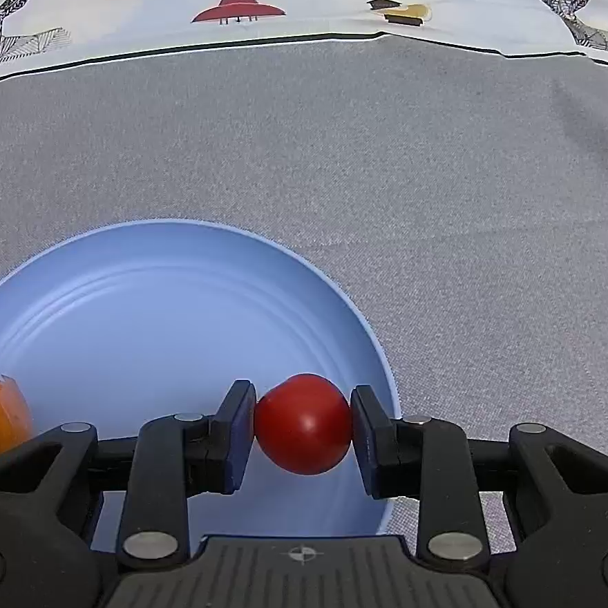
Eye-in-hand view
Prompt: If you ran np.fliplr on the photo, which side would the printed backdrop cloth at pixel <606, 233> appear on, right or left?
A. left
B. right
Response: A. left

Prompt: Does dragging the printed backdrop cloth at pixel <606, 233> leftward take it away from the middle of the image?
A. yes
B. no
Response: B. no

